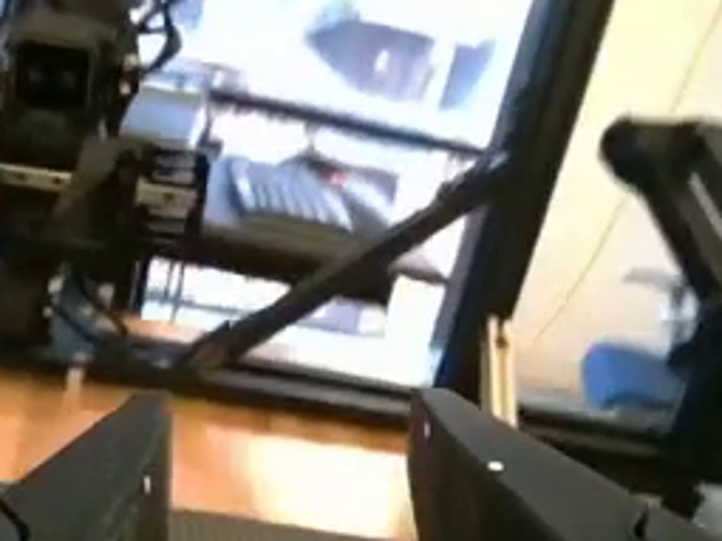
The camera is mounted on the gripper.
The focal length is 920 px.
Find the depth of the point at [678, 9]. Give it in feet.
The depth is 10.2 feet.
At what distance from the camera does the point at [632, 474] appear? Give it in feet.
It's 2.7 feet away.
Quick one: depth of the point at [502, 236]? Give it in feet.
Around 2.5 feet.
Which is the closer of the two, the point at [256, 185] or the point at [414, 165]?
That would be the point at [256, 185].
Could you check which is nearer to the camera, the point at [539, 369] or the point at [312, 230]?
The nearer one is the point at [312, 230].
